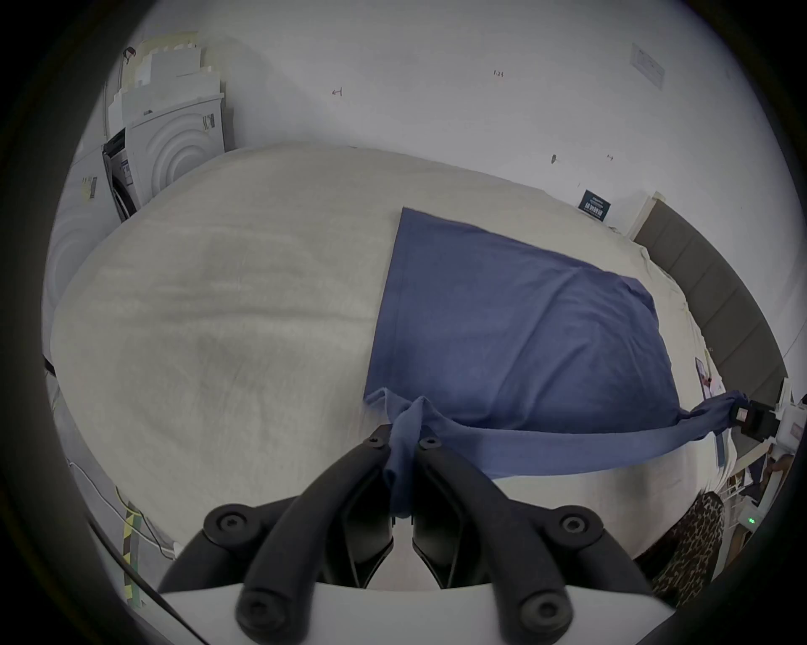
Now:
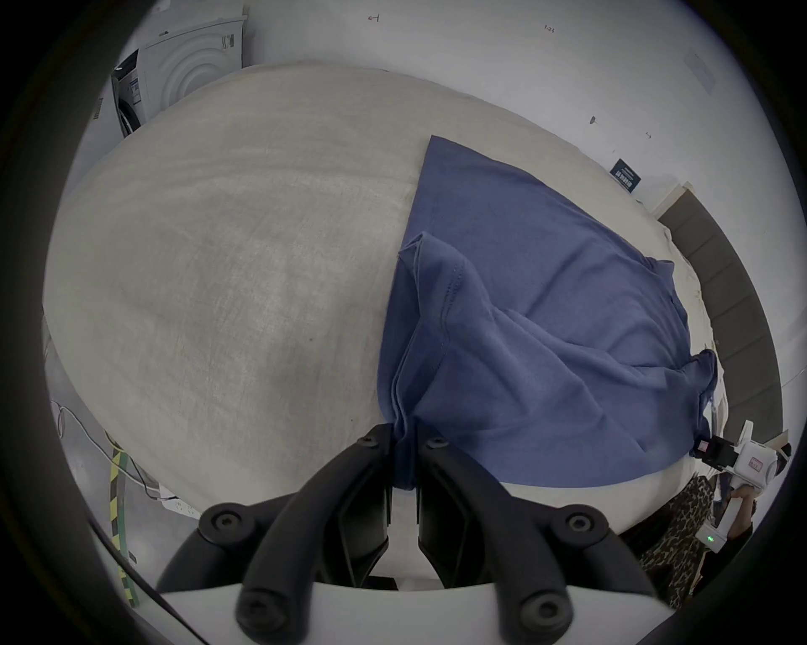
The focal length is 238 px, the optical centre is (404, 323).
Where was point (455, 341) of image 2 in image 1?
hidden
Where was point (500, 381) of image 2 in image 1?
hidden
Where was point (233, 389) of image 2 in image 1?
[237, 494]
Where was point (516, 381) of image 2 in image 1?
hidden
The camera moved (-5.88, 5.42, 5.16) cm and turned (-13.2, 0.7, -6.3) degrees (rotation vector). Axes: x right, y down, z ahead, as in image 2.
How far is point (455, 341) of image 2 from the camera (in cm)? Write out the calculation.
In image 1: hidden, so can't triangulate
Depth by eye ≈ 13.1 cm
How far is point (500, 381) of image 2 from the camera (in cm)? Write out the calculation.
In image 1: hidden, so can't triangulate
Depth by eye ≈ 12.7 cm
